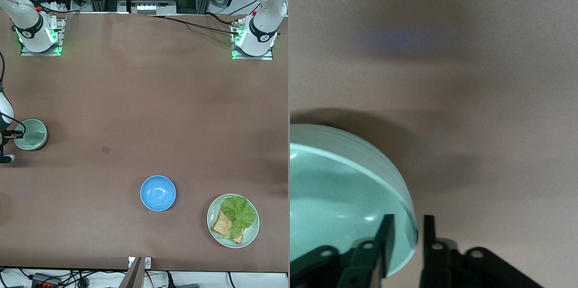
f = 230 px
Query: Need depth of the green bowl at pixel (304, 204) from the camera.
Result: About 174 mm from the camera.
Query: Between the surface at (516, 134) and the surface at (403, 29), which is at greater depth?
Result: Looks like the surface at (516, 134).
Query: Give me the range from the camera to the surface at (435, 162).
Result: Approximately 178 mm.
Query: Is the surface at (295, 102) more than 60 mm from where the picture was taken? (Y/N)
Result: Y.
Query: For the log: distance between the surface at (435, 162) and the green bowl at pixel (304, 204)?
Result: Estimated: 106 mm.
